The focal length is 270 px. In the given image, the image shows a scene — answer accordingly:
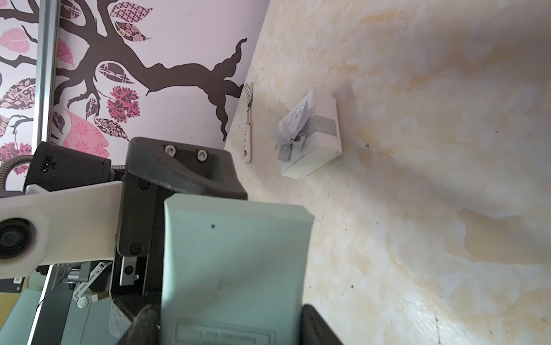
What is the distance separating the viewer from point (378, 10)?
307 mm

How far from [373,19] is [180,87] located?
49.0 centimetres

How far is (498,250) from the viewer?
18.4 centimetres

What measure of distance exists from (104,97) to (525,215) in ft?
2.339

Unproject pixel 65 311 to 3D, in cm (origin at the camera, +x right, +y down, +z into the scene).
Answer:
(-72.5, 45.2, 81.8)

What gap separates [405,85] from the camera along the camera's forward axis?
0.853 feet

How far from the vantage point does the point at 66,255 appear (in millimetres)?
136

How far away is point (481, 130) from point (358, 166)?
10.1cm

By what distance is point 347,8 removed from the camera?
35.3cm

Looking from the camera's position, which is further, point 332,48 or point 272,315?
point 332,48

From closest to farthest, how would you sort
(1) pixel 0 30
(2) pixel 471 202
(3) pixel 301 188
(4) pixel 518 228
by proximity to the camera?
(4) pixel 518 228 → (2) pixel 471 202 → (3) pixel 301 188 → (1) pixel 0 30

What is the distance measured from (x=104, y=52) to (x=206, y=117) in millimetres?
279

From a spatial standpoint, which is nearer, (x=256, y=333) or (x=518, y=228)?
(x=256, y=333)

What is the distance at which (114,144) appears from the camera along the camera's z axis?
63.4 cm

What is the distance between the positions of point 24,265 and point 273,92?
1.444ft

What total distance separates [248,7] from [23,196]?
2.155 feet

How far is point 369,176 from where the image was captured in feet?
0.899

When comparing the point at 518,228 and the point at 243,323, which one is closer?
the point at 243,323

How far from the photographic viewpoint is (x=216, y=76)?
678 millimetres

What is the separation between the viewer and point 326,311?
0.286 meters

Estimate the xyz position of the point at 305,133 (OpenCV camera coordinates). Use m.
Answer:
(0.030, -0.041, 0.307)

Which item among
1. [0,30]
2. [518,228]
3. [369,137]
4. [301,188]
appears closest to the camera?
[518,228]

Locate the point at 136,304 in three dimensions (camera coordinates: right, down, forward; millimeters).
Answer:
(-85, 75, 151)
